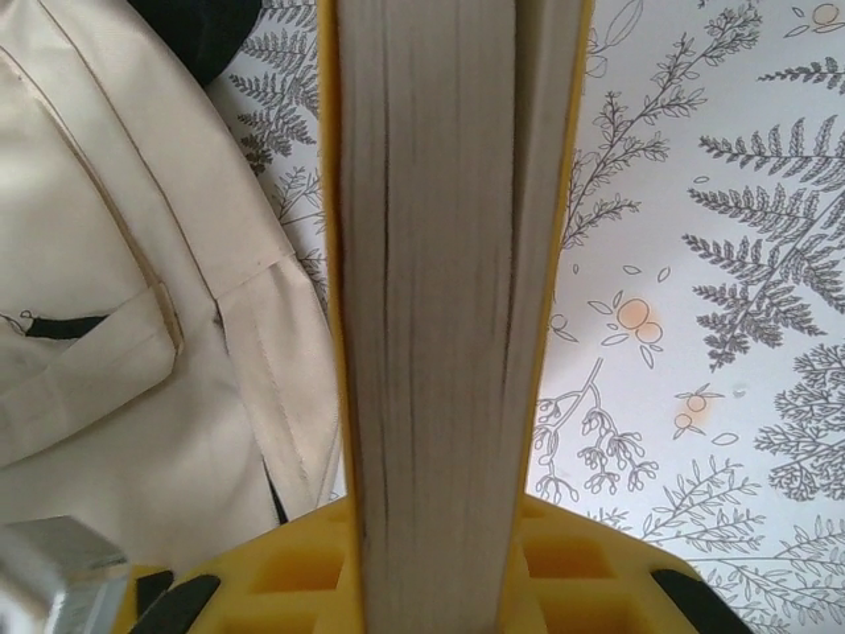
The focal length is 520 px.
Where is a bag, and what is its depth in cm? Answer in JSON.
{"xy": [168, 369], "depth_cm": 25.6}
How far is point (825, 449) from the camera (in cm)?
19.3
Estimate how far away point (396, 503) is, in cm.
5.6
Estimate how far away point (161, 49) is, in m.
0.249
